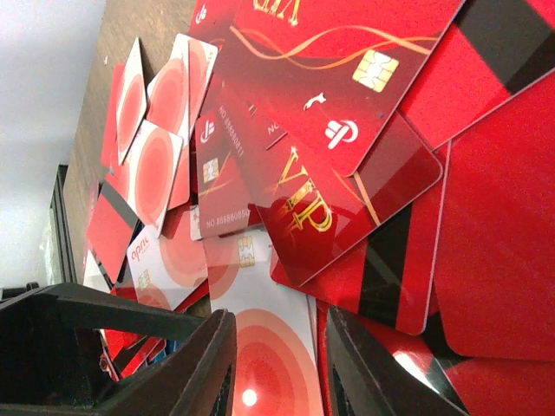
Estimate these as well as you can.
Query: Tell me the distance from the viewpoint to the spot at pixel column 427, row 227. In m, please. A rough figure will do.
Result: 0.08 m
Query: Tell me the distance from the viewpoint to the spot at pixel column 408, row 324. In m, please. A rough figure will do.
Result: 0.08 m
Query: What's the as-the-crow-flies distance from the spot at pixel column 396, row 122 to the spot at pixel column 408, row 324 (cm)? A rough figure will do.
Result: 5 cm
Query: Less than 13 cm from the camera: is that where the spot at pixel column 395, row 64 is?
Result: Yes
